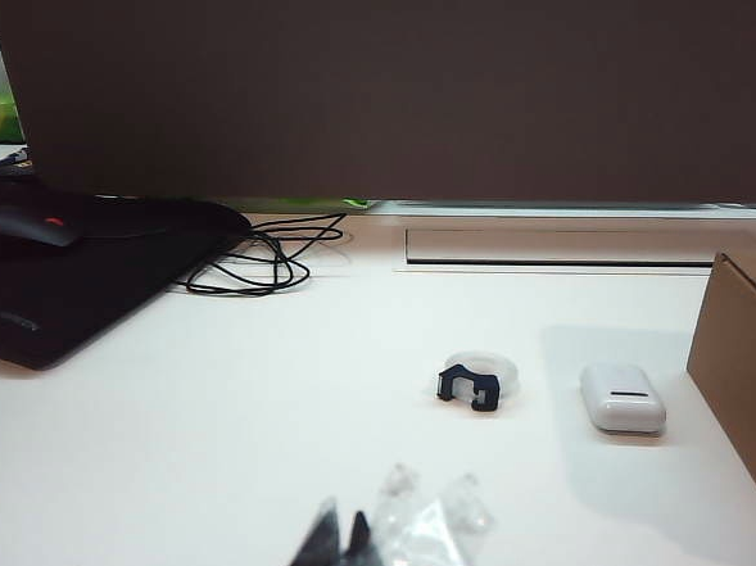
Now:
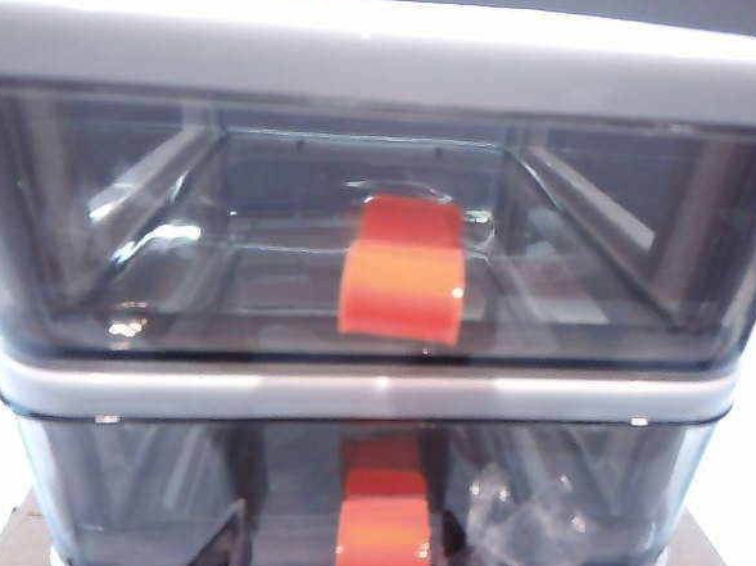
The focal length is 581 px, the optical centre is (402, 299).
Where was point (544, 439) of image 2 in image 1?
out of view
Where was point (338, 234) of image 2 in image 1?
out of view
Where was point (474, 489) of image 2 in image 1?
out of view
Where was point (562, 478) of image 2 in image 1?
out of view
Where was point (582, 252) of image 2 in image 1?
out of view
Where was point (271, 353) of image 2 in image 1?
out of view
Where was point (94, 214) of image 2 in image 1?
out of view
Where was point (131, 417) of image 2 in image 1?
out of view
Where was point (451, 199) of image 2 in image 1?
out of view
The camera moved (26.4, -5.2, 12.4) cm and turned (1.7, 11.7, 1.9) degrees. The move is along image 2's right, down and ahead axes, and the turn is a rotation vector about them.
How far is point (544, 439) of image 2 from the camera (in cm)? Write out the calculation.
Match in image 1: out of view, so can't triangulate
Depth by eye: about 11.3 cm
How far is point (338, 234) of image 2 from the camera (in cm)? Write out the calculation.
Match in image 1: out of view, so can't triangulate
Depth by eye: about 9.4 cm
